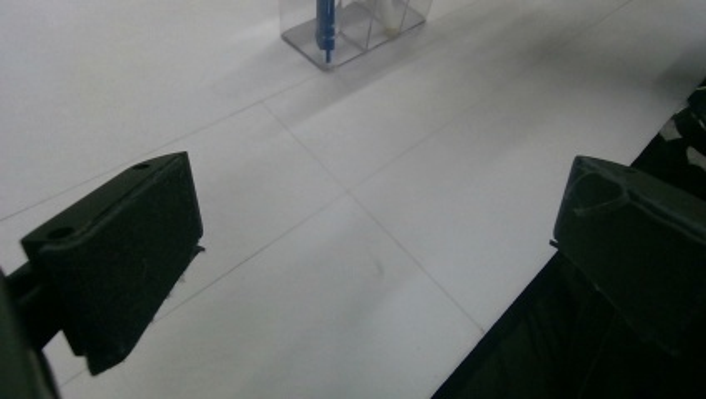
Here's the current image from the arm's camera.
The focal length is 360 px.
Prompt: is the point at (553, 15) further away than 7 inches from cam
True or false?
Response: True.

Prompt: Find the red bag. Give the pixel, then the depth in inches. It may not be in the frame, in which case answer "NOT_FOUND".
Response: NOT_FOUND

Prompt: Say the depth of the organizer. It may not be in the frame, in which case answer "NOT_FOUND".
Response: 10.2 inches.

